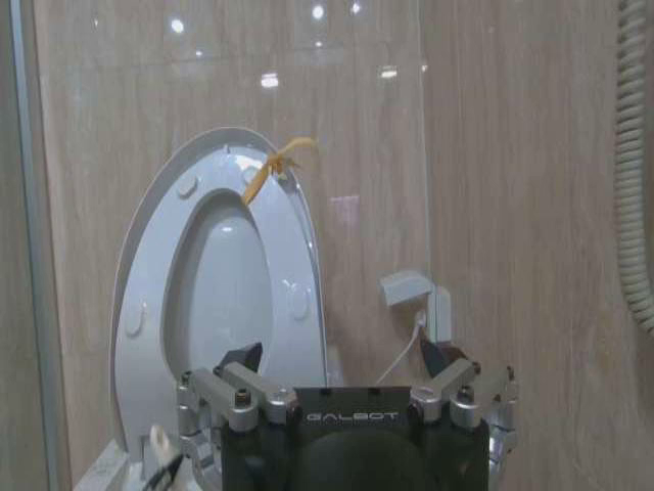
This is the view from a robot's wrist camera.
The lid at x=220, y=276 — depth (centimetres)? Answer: 66.9 cm
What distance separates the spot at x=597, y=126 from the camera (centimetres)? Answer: 36.3 cm
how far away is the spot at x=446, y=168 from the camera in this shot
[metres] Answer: 0.810 m
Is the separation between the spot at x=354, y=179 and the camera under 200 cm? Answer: Yes
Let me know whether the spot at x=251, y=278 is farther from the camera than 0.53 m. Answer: Yes
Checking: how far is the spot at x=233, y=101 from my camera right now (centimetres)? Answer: 94.2 cm
